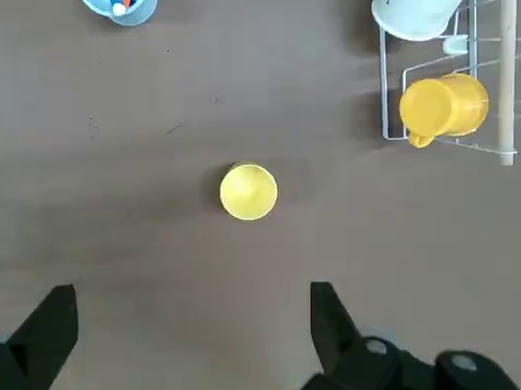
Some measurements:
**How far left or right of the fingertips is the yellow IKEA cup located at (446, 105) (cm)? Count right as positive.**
+25.6

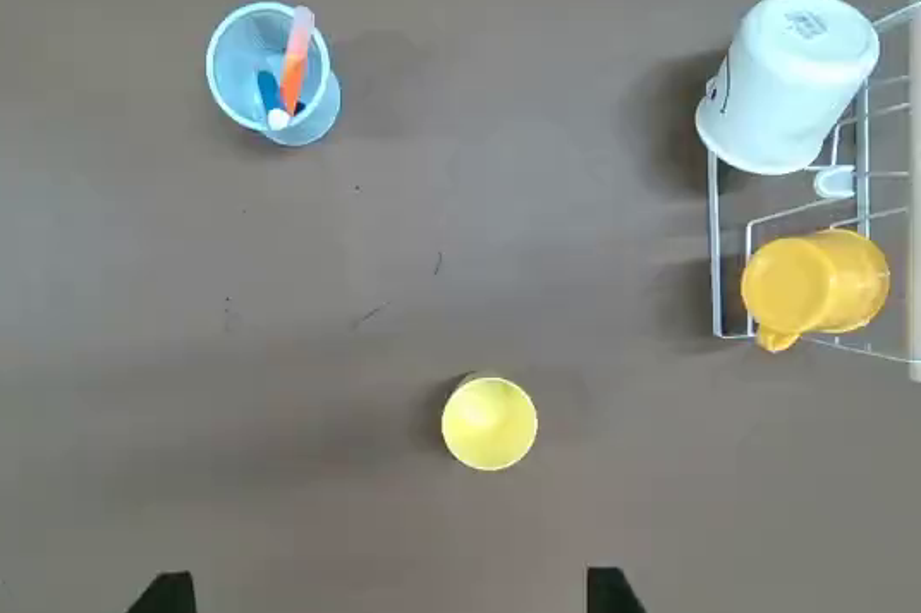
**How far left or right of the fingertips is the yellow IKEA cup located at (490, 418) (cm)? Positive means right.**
+5.3

